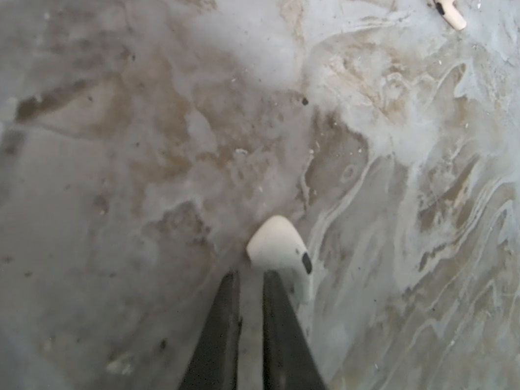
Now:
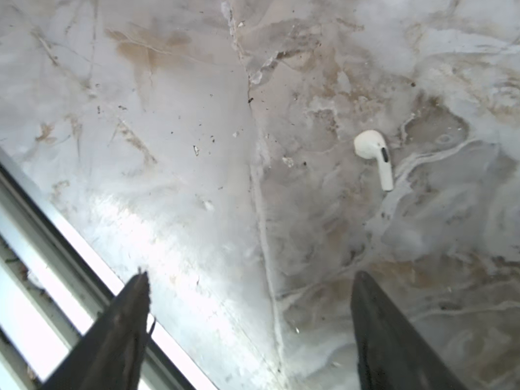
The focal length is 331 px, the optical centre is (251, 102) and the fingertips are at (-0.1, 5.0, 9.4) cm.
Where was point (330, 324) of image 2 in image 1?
out of view
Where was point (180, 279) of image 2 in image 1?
out of view
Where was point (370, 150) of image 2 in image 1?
[284, 261]
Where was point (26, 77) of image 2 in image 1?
out of view
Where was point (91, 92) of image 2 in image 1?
out of view
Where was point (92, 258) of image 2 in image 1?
out of view
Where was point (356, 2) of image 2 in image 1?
out of view
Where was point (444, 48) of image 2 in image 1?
[331, 29]
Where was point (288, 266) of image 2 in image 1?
out of view
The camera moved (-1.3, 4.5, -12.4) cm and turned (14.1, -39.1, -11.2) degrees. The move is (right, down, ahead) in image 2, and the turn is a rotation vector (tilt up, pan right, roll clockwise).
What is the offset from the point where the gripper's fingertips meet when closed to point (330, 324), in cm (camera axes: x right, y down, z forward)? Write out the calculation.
Match in image 1: out of view, so can't triangulate
Depth ≈ 17.6 cm
Right of the camera ≈ 4.2 cm
Down from the camera ≈ 11.1 cm
From the fingertips = (right, down, depth) - fingertips = (4.2, 11.1, 17.6) - (-0.1, 5.0, 9.4) = (4.3, 6.1, 8.2) cm
If I closed now, would that point be between the fingertips? no
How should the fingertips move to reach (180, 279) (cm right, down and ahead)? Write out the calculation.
Match in image 1: out of view, so can't triangulate
Depth ≈ 18.6 cm
Right of the camera ≈ -4.0 cm
Down from the camera ≈ 9.3 cm
From the fingertips = (right, down, depth) - fingertips = (-4.0, 9.3, 18.6) - (-0.1, 5.0, 9.4) = (-3.9, 4.3, 9.2) cm
If I closed now, would that point be between the fingertips? no
